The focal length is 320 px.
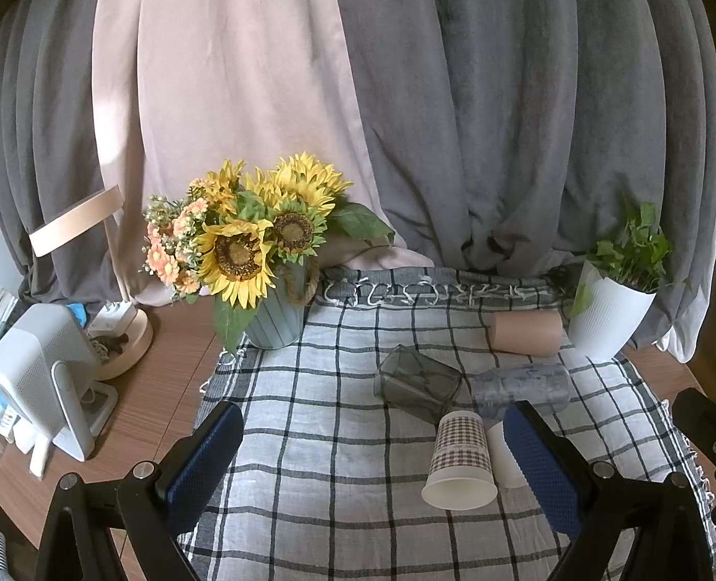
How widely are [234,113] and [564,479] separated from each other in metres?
0.536

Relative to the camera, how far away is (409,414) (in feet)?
1.197

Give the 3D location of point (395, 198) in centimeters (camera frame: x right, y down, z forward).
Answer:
(6.8, -17.1, 56.2)

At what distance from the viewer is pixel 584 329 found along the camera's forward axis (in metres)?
0.418

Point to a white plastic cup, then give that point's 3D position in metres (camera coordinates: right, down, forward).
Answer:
(502, 460), at (0.143, 0.167, 0.256)

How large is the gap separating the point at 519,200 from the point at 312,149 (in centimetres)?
33.3

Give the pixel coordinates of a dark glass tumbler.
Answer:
(417, 384)

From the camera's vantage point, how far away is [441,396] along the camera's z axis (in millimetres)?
326

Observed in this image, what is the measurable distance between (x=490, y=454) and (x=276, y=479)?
0.230 m

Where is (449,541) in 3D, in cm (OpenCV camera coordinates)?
(8.7, 24.2, 22.5)

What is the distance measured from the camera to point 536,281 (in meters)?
0.544

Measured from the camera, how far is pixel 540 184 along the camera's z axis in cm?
40.0

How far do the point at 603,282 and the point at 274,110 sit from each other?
552mm

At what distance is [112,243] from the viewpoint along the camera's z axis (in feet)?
1.590

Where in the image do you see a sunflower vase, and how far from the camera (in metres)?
[276, 314], 0.425 metres

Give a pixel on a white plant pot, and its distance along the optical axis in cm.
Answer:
(611, 314), 36.1 cm

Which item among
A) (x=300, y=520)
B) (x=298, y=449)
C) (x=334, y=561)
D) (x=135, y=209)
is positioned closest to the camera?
(x=334, y=561)

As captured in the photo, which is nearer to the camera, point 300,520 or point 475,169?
point 300,520

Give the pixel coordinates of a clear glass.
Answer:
(523,386)

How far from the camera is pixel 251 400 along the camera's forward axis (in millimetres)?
385

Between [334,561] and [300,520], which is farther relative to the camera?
[300,520]

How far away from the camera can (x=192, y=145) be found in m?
0.412

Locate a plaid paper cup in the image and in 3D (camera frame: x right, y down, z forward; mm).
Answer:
[461, 463], at (92, 154, 242)
